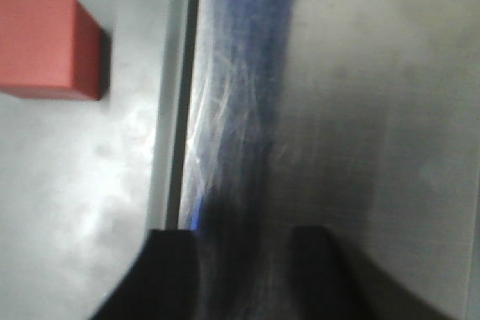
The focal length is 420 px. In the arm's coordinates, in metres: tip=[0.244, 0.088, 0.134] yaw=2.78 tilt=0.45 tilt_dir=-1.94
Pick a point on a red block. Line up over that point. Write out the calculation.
Red block: at (37, 47)
Where the gripper would land: (238, 224)
Error right in the picture ≈ -0.070 m
Error up in the picture ≈ 0.063 m
Picture right, in the arm's axes = (cos(yaw), sin(yaw)) = (cos(2.78), sin(2.78)) = (-0.935, 0.354)
Picture up, in the arm's axes = (-sin(yaw), cos(yaw)) = (-0.354, -0.935)
Move = error right × picture right + error up × picture up = -0.070 × (-0.935, 0.354) + 0.063 × (-0.354, -0.935) = (0.043, -0.084) m
Goal = tip + move = (0.244, 0.088) + (0.043, -0.084) = (0.287, 0.004) m
Distance to move = √(0.043² + (-0.084)²) = 0.094 m
Lined up already (within 0.02 m)? 0.094 ≥ 0.02, so no
